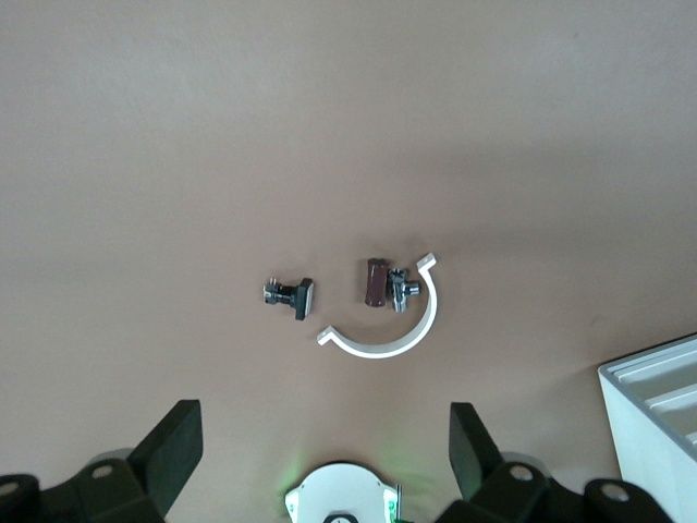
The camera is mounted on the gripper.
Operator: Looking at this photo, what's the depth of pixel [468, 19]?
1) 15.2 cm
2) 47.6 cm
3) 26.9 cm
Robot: 2
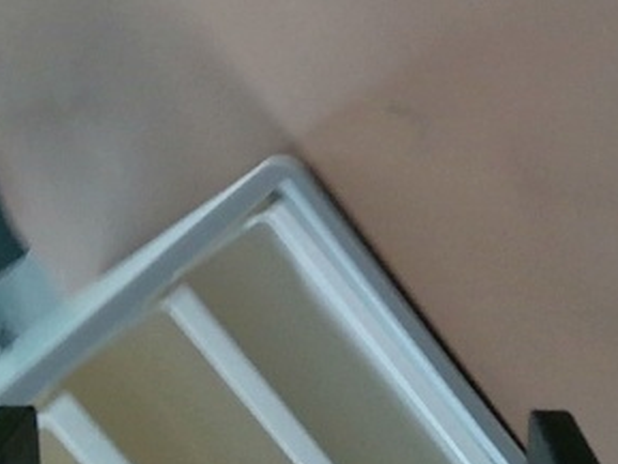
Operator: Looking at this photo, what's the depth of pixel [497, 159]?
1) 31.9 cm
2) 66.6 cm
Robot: 1
